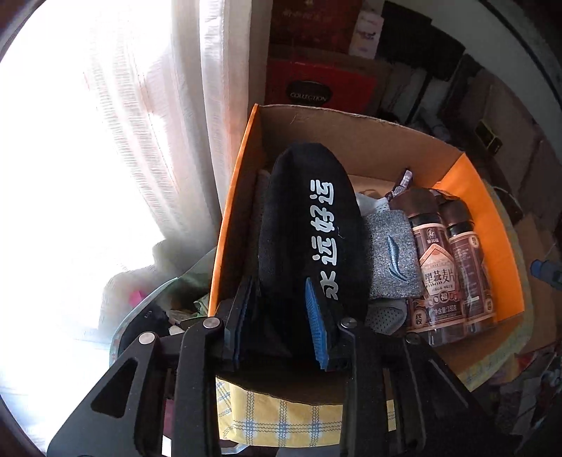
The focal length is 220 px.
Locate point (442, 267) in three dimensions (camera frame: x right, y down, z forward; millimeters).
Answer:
(146, 37, 151)

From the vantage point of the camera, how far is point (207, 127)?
22.9 cm

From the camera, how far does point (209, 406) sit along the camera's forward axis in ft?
0.14

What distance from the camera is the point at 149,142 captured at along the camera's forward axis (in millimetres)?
192

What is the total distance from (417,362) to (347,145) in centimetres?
24.5

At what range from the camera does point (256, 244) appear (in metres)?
0.18

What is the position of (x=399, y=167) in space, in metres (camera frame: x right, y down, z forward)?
(0.169, -0.083, 0.262)

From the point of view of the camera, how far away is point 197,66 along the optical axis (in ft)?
0.54

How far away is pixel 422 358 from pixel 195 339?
0.268 feet

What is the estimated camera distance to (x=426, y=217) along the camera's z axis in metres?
0.18

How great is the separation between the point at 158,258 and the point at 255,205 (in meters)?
0.26

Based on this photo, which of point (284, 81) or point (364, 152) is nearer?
point (364, 152)

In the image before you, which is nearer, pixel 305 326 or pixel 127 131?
pixel 305 326

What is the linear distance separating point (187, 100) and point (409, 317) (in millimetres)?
308

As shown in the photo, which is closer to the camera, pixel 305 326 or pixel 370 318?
pixel 305 326

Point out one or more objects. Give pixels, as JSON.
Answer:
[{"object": "orange box", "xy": [492, 225]}]

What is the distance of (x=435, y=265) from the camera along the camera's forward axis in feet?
0.51

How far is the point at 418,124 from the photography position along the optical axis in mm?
876
